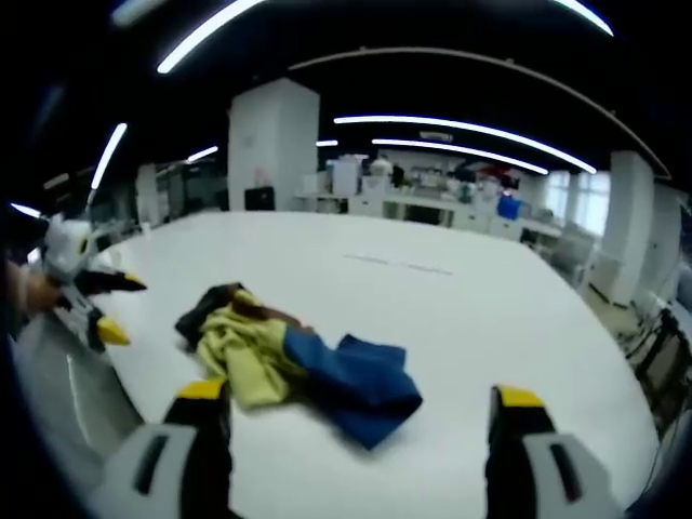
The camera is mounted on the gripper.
Say the depth of the point at (301, 369). Answer in m. Format: JSON
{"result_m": 0.21}
depth from camera for the point at (377, 302)
Answer in m. Format: JSON
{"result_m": 0.40}
The point at (406, 197) and the point at (483, 225): which is further from the camera? Format: JSON
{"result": "point at (406, 197)"}
Range to the white pillar at (273, 146), in m? Format: JSON
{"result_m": 2.39}
The point at (267, 221) or the point at (406, 163), which one's closer? Format: JSON
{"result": "point at (267, 221)"}
Estimate how far from the lens the point at (547, 277) is. Answer in m. Format: JSON
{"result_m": 0.55}
Estimate the real-world distance between the point at (406, 197) and the point at (377, 302). Answer in m. Format: JSON
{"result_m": 2.48}
Measure how far the white pillar at (273, 146) and the point at (267, 221) are from each other. Answer in m. Format: JSON
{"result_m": 1.99}
